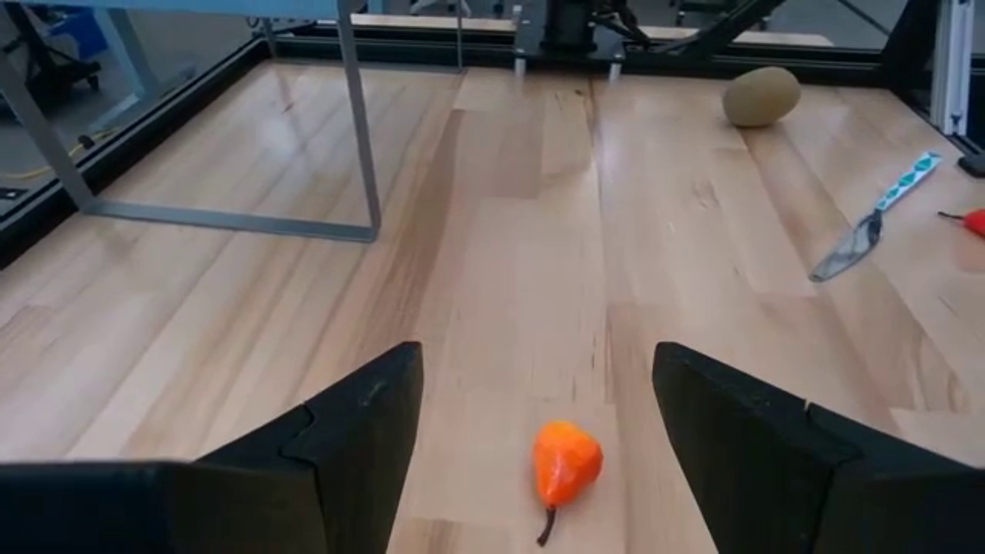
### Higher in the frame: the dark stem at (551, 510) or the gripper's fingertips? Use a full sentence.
In the frame, the gripper's fingertips appear higher than the dark stem at (551, 510).

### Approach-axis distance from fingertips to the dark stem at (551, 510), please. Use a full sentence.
The forward offset of the dark stem at (551, 510) from the gripper's fingertips along the approach axis is 6.8cm.

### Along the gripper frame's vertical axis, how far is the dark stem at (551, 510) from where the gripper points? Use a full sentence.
In the wrist camera image, the vertical offset of the dark stem at (551, 510) from the gripper's pointing line is 10.7cm down.

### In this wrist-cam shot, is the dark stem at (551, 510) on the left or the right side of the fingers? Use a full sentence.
The dark stem at (551, 510) lies to the gripper's right.

